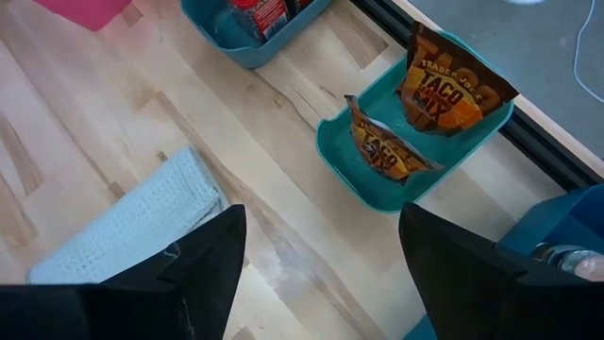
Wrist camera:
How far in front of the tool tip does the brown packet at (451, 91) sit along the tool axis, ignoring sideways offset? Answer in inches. 5.5 in
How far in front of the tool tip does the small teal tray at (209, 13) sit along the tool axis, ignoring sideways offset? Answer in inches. 11.2 in
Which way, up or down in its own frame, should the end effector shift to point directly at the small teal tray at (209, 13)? up
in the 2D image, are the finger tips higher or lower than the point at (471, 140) lower
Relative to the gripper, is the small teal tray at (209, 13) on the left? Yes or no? yes
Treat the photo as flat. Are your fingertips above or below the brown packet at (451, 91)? below
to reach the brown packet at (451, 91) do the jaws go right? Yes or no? yes
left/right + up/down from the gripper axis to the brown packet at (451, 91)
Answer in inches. right by 4.0 in; up by 1.2 in
